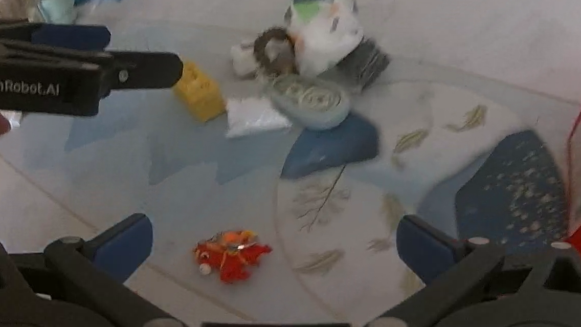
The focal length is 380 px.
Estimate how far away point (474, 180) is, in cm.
27.5
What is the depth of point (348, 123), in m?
0.339
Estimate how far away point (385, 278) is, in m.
0.240
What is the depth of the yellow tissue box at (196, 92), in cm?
35.9
